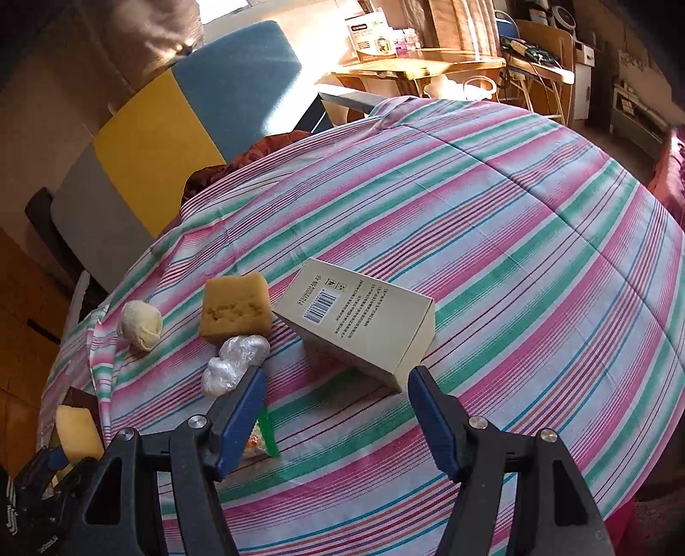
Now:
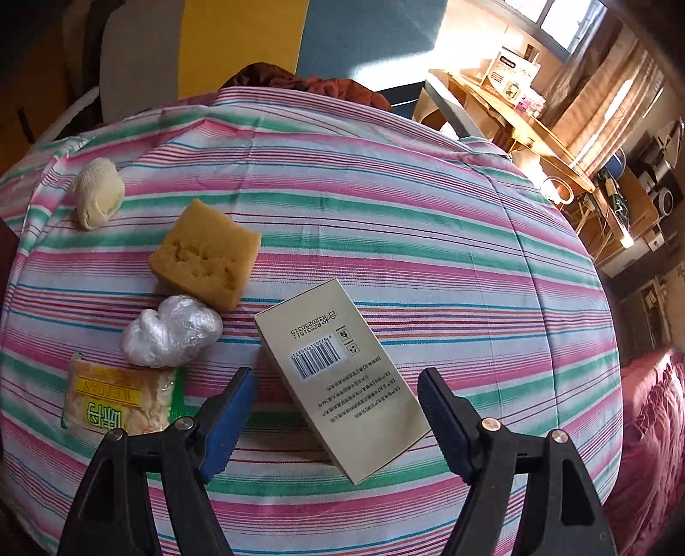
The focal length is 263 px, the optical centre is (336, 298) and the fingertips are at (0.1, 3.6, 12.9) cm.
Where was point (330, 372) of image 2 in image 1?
[333, 308]
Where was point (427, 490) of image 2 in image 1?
[499, 371]
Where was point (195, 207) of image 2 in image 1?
[210, 284]
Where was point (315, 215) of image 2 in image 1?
[293, 240]
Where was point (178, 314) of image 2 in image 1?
[232, 348]
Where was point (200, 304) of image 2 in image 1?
[245, 336]
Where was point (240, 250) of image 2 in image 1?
[252, 288]
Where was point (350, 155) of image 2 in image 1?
[294, 188]
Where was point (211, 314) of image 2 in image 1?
[254, 336]
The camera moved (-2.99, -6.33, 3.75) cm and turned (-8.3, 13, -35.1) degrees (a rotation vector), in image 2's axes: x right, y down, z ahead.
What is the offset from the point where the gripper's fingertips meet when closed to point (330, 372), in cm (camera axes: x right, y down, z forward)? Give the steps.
In image 1: (333, 308)
Lens distortion: small
With the camera's turn undone = (333, 308) rotated by (8.3, -13, 35.1) degrees = (282, 250)
Shift in y = 250 - 372 = -122 px
Pixels from centre = 250 - 298 = -48 px
Depth = (focal length × move down - pixels from centre × move ahead) / shift = (263 × (-6.33) - (-48) × 3.75) / (-122) = (-1664.79 - (-180)) / (-122) = -1484.79 / (-122) = 12.2 cm
Right of the camera = (x - centre x) × depth / focal length = (330 - 336) × 12.2 / 263 = -0.3 cm
Down from the camera = (y - centre y) × depth / focal length = (372 - 298) × 12.2 / 263 = 3.4 cm
From the fingertips = (right, down, depth) - fingertips = (-0.3, 3.4, 12.2) - (0.1, 3.6, 12.9) = (-0.4, -0.2, -0.7) cm
Would closing now pinch that exact spot? yes
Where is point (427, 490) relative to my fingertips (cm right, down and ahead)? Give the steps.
In image 1: (499, 371)
Lens distortion: too large to triangulate
Depth by eye ≈ 14.2 cm
Right of the camera ≈ 6.5 cm
Down from the camera ≈ 13.6 cm
From the fingertips = (right, down, depth) - fingertips = (6.5, 13.6, 14.2) - (0.1, 3.6, 12.9) = (6.4, 10.0, 1.3) cm
Would closing now pinch that exact spot? no
